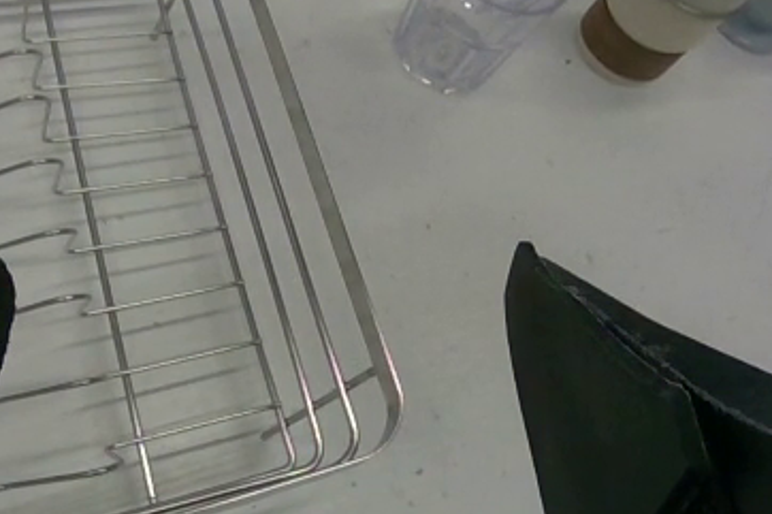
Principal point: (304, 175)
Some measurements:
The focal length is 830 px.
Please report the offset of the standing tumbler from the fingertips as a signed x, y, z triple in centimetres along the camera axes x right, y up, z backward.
(8.8, 10.4, -32.8)

